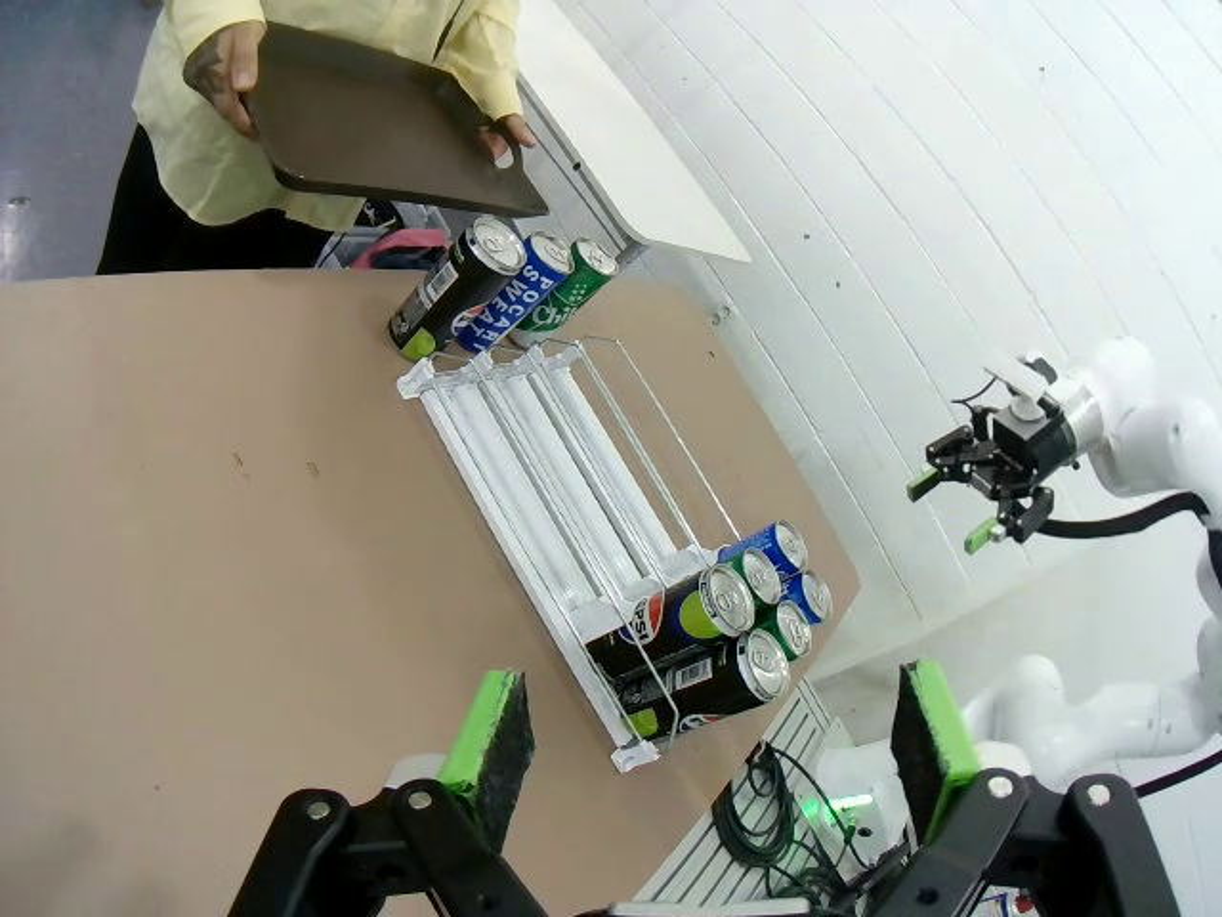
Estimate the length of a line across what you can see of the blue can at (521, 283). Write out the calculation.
Physical size ≈ 13.3 cm
Endpoints: (463, 346), (562, 240)
Size in pixels = √((562 − 463)² + (346 − 240)²) = 145 px
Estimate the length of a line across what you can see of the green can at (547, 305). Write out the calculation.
Physical size ≈ 13.4 cm
Endpoints: (513, 340), (604, 249)
Size in pixels = √((604 − 513)² + (340 − 249)²) = 129 px
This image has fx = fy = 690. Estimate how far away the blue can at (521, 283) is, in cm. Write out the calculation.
Distance = focal length × physical size / size in pixels = 690 × 13.3 / 145 = 63.3 cm
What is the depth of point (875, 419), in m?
1.906
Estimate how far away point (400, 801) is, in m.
0.093
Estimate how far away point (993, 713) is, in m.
0.803
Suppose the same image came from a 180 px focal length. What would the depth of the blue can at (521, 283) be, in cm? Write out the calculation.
Distance = focal length × physical size / size in pixels = 180 × 13.3 / 145 = 16.5 cm
